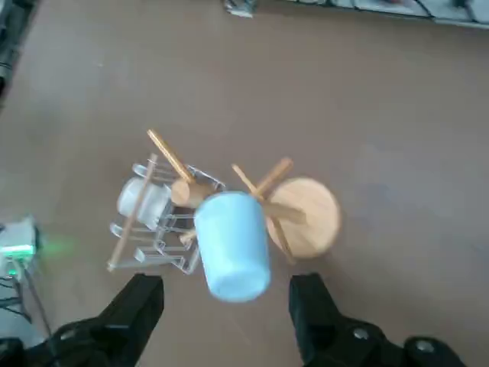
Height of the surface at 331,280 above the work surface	0cm.
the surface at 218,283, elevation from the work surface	34cm.
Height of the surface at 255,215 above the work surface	30cm.
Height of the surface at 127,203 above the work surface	16cm.
